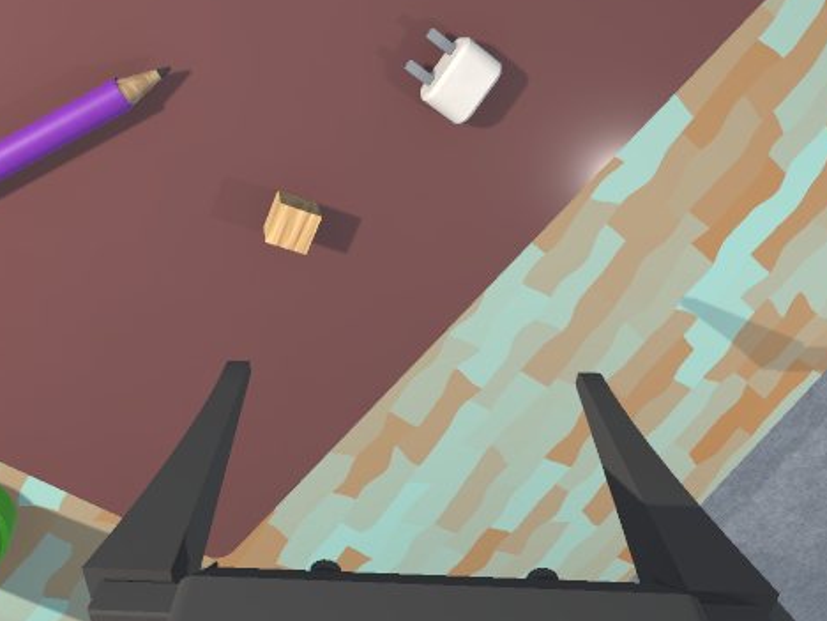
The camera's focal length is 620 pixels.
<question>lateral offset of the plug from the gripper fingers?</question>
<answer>33 millimetres to the right.</answer>
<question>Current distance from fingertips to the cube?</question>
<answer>My estimate: 222 millimetres.</answer>
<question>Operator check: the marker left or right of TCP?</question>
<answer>Left, no doubt.</answer>
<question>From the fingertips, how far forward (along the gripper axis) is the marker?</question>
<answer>Roughly 188 millimetres ahead of the tips.</answer>
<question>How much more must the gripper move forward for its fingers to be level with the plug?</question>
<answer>It's 236 millimetres.</answer>
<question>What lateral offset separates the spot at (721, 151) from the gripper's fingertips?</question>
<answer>237 millimetres to the right to line up with the spot at (721, 151).</answer>
